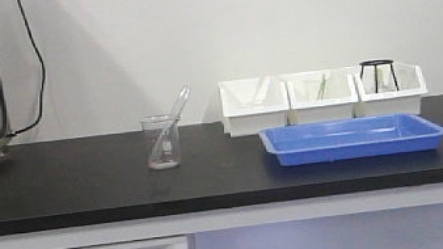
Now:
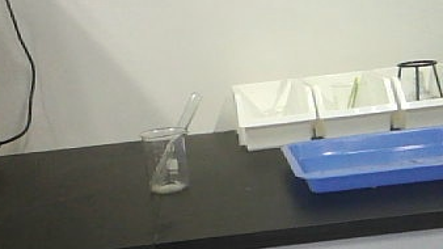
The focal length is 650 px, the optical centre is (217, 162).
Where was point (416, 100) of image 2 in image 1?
[374, 93]
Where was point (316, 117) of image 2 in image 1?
[289, 107]
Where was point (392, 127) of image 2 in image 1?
[354, 116]
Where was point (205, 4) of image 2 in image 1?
[194, 11]
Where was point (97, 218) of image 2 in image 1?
[105, 187]
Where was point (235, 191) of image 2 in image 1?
[219, 167]
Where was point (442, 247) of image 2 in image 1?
[383, 205]
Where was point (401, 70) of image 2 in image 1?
[363, 68]
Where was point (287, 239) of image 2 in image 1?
[260, 199]
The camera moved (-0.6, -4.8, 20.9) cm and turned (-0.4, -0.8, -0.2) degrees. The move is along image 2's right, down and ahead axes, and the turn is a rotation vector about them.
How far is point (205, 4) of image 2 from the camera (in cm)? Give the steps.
Same point in image 1: (194, 11)
Lens distortion: small
Without the rotation = (194, 11) rotated by (0.4, 0.8, 0.2) degrees = (204, 6)
Disparity in y = 6 - 4 = 2 px, too small to triangulate
Estimated depth ≈ 148.5 cm
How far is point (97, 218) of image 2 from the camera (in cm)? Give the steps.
Same point in image 1: (105, 187)
Lens distortion: small
Without the rotation = (105, 187) rotated by (0.4, 0.8, 0.2) degrees = (114, 182)
Disparity in y = 182 - 218 = -36 px
Pixels from centre = 182 - 162 = 20 px
Depth = (focal length × move down - pixels from centre × move ahead) / disparity = (650 × (-4.8) - 20 × 20.9) / (-36) = (-3120 - 418) / (-36) = -3538 / (-36) = 98.3 cm
